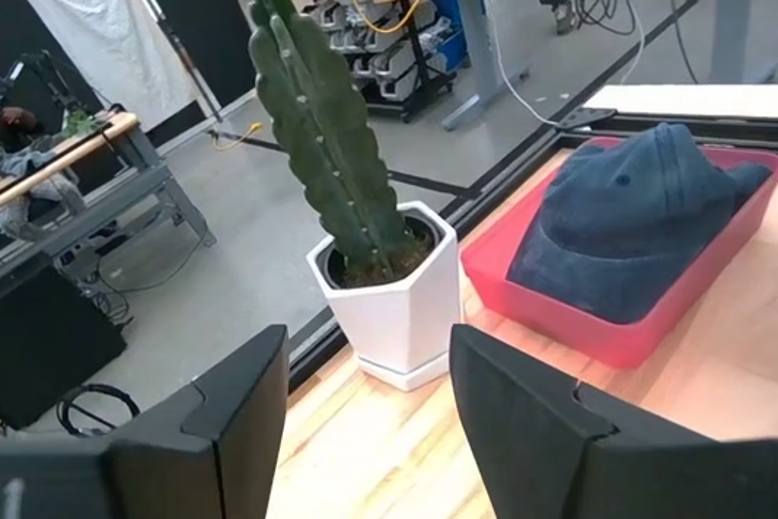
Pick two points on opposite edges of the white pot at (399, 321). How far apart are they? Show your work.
Physical size: about 12.1 cm
Opposite edges: (341, 327), (457, 269)
Size in the image = sqrt((457 - 341)^2 + (327 - 269)^2) = 130 px
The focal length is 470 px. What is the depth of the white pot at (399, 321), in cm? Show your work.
Depth = focal length * physical size / size in the image = 470 * 12.1 / 130 = 43.7 cm
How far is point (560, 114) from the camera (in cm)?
254.6
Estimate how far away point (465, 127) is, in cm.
285.9
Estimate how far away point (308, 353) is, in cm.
55.4
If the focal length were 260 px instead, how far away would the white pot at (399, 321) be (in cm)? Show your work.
Depth = focal length * physical size / size in the image = 260 * 12.1 / 130 = 24.2 cm
